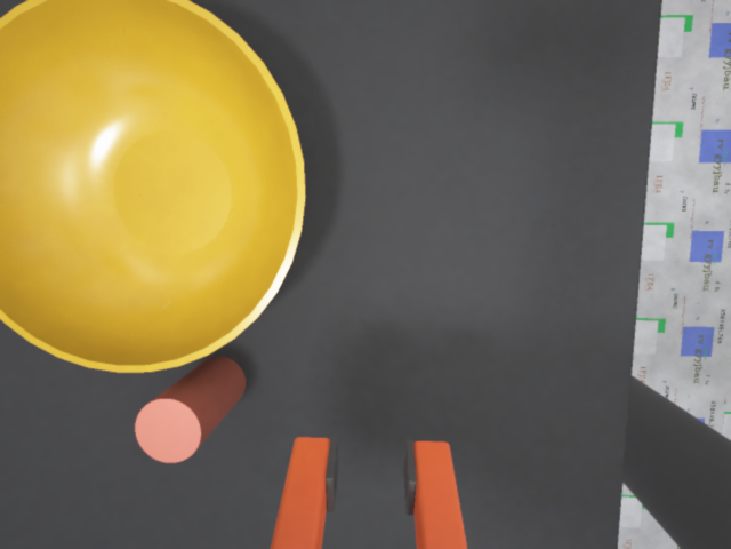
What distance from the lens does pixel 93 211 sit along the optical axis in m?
0.231

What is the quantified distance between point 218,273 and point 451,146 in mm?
132

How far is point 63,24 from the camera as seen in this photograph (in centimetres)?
18.7

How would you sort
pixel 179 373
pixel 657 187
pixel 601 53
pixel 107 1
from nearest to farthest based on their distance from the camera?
pixel 107 1, pixel 601 53, pixel 179 373, pixel 657 187

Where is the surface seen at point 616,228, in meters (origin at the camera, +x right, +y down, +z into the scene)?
(0.123, -0.023, 0.222)

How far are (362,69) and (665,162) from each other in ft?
3.174

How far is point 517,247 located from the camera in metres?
0.226

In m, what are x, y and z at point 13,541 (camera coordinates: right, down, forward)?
(-0.206, 0.156, 0.265)

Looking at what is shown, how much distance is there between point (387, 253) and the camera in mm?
231

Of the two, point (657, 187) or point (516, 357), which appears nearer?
point (516, 357)

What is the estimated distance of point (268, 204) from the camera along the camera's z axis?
0.717 feet

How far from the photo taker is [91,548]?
26.2cm

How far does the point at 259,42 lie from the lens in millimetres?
222

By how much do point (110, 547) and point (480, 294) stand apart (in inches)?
10.05

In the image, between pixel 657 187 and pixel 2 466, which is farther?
pixel 657 187

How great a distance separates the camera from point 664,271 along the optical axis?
38.26 inches

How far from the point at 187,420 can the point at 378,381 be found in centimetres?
9.6

